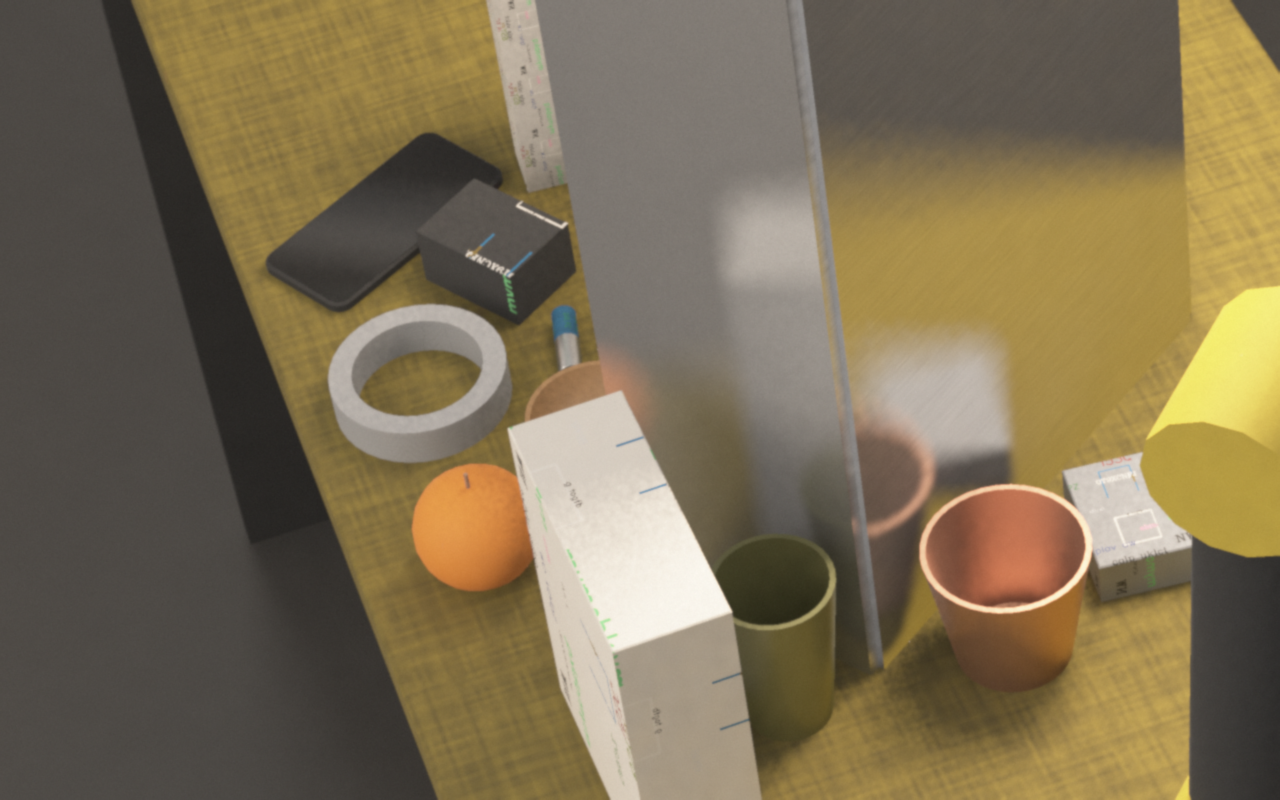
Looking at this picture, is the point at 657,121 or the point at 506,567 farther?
the point at 506,567

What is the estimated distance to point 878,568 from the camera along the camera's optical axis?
2279mm

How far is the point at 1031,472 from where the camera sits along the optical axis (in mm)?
2386

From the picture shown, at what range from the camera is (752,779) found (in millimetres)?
2187

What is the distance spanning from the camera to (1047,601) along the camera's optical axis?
88.37 inches

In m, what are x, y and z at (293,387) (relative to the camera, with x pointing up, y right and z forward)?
(0.007, -0.200, 2.532)

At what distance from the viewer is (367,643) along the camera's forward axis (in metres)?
3.32

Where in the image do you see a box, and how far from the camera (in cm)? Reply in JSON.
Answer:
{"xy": [496, 251], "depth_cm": 253.1}

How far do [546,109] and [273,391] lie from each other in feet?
2.55

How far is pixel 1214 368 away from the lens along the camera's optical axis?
1.78 m

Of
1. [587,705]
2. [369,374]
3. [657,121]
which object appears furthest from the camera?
[369,374]

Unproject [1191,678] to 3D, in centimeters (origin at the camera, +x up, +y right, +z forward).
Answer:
(-12.2, 24.2, 192.3)

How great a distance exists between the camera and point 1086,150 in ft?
7.52

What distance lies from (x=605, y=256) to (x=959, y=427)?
0.21 metres

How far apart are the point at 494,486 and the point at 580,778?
0.17m

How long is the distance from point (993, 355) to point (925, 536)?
10.1cm

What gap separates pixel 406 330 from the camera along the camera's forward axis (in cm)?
252.7

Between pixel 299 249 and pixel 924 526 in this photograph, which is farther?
pixel 299 249
